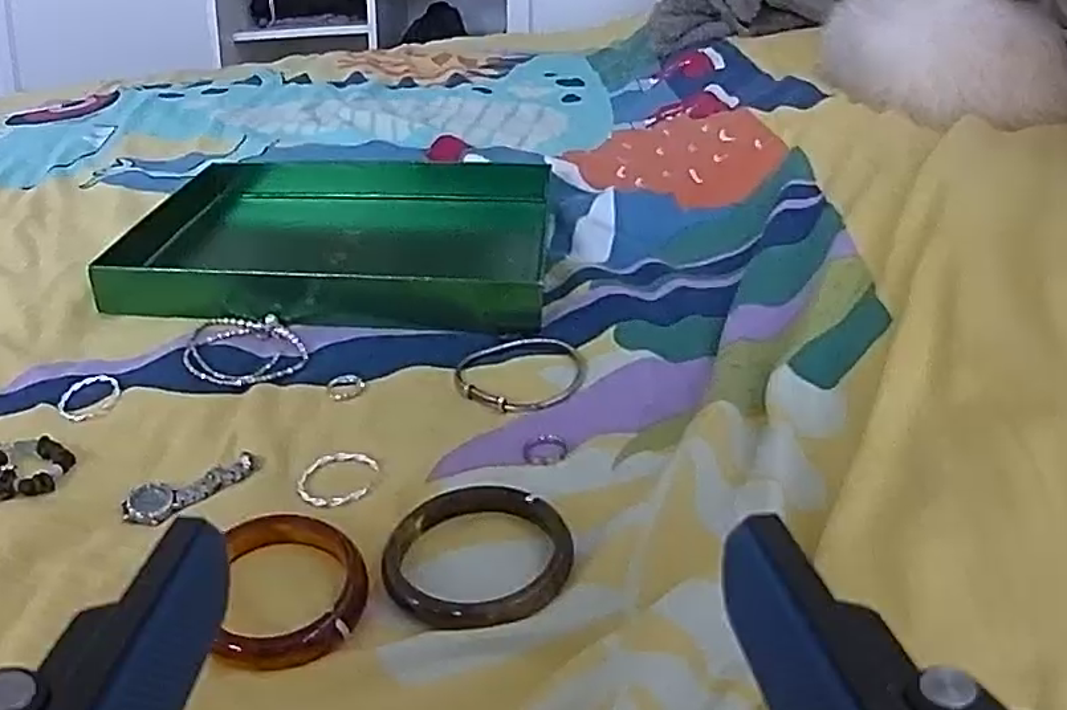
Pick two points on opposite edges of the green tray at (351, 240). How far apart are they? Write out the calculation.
True size ~ 31.6 cm
Opposite edges: (113, 244), (545, 248)
Size in pixels = sqrt((545 - 113)**2 + (248 - 244)**2) = 432 px
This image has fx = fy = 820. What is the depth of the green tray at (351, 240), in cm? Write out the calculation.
Depth = focal length * true size / size in pixels = 820 * 31.6 / 432 = 60.0 cm
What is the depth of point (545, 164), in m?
0.657
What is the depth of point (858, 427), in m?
0.321
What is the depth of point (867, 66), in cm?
57.0
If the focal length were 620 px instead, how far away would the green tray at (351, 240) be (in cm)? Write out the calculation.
Depth = focal length * true size / size in pixels = 620 * 31.6 / 432 = 45.4 cm
